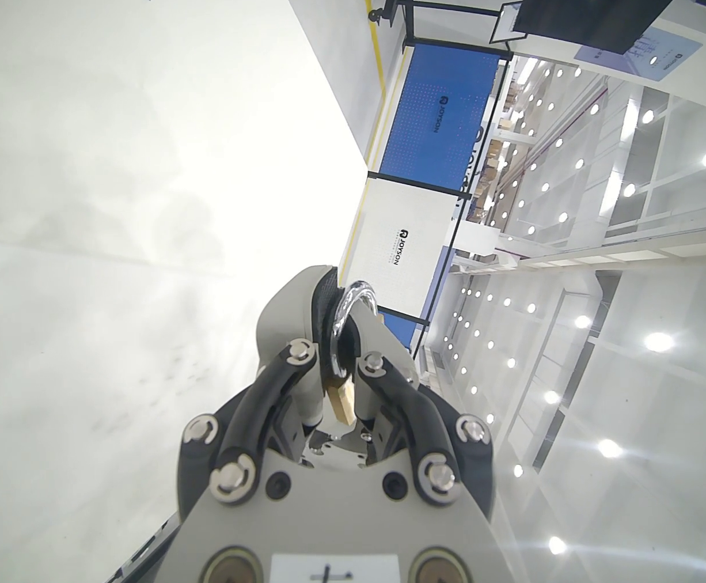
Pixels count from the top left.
I'd like the distance from the camera to the lock at x=336, y=342. (Unit: meters)
0.11 m.
Determine whether the surface at x=546, y=358 is positioned farther from the camera than the surface at x=338, y=571. Write 1 for yes and 0 for no.
1
checking depth order, the surface at x=375, y=230 or the surface at x=499, y=314 nearer the camera?
The surface at x=375, y=230.
